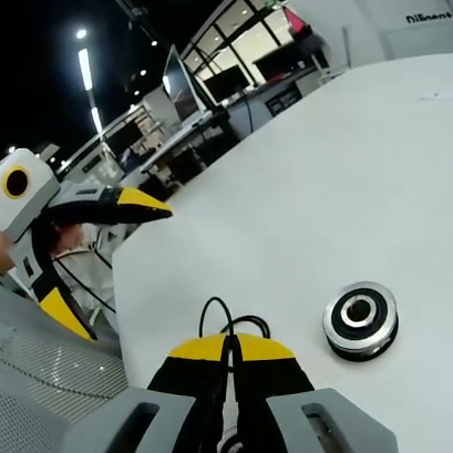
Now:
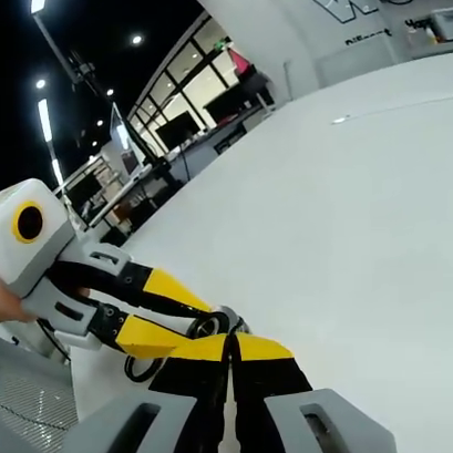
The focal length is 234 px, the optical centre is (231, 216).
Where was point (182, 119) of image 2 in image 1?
[231, 72]
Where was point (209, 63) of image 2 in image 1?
[261, 20]
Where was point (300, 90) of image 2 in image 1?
[359, 58]
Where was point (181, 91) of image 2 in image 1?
[229, 45]
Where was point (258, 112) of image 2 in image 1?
[312, 73]
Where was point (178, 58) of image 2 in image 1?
[228, 12]
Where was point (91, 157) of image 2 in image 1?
[132, 106]
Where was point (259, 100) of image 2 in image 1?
[314, 62]
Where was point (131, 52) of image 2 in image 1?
[180, 2]
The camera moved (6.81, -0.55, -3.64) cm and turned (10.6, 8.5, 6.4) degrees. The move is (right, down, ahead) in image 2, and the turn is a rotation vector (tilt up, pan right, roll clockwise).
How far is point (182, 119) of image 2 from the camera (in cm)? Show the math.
Match in image 1: (231, 72)
Lens distortion: too large to triangulate
Depth by eye ~ 252.2 cm
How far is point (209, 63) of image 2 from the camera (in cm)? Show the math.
Match in image 1: (261, 20)
Lens distortion: too large to triangulate
Depth by eye ~ 307.5 cm
